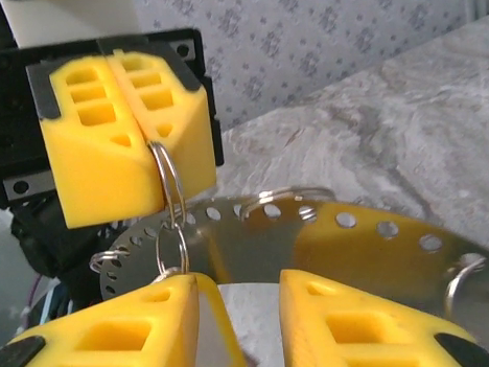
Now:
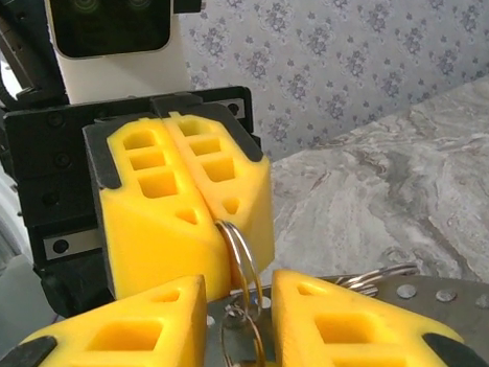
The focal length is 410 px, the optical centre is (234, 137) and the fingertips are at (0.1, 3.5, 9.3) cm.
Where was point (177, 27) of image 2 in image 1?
out of view
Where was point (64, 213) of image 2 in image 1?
[20, 155]
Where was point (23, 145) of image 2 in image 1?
out of view
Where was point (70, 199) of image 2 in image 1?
[25, 141]
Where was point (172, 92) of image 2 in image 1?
[119, 34]
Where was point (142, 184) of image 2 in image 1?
[81, 115]
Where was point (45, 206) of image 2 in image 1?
[0, 148]
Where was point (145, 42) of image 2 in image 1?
out of view
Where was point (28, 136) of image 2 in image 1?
out of view
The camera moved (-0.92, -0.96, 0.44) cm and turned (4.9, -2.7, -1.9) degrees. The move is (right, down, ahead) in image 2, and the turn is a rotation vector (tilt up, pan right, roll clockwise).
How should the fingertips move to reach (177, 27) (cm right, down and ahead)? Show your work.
In image 1: out of view, so can't triangulate
Estimated depth ~ 15.5 cm
Right of the camera = (x - centre x) * depth / focal length = (177 - 234) * 15.5 / 410 = -2.2 cm
Down from the camera = (y - centre y) * depth / focal length = (27 - 137) * 15.5 / 410 = -4.2 cm
From the fingertips = (right, down, depth) - fingertips = (-2.2, -4.2, 15.5) - (0.1, 3.5, 9.3) = (-2.3, -7.7, 6.2) cm
Is that point where the fingertips would close? no
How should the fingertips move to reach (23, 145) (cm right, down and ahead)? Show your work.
In image 1: out of view, so can't triangulate
Estimated depth ~ 14.4 cm
Right of the camera = (x - centre x) * depth / focal length = (23 - 234) * 14.4 / 410 = -7.4 cm
Down from the camera = (y - centre y) * depth / focal length = (145 - 137) * 14.4 / 410 = 0.3 cm
From the fingertips = (right, down, depth) - fingertips = (-7.4, 0.3, 14.4) - (0.1, 3.5, 9.3) = (-7.5, -3.2, 5.1) cm
Is that point where the fingertips would close? no
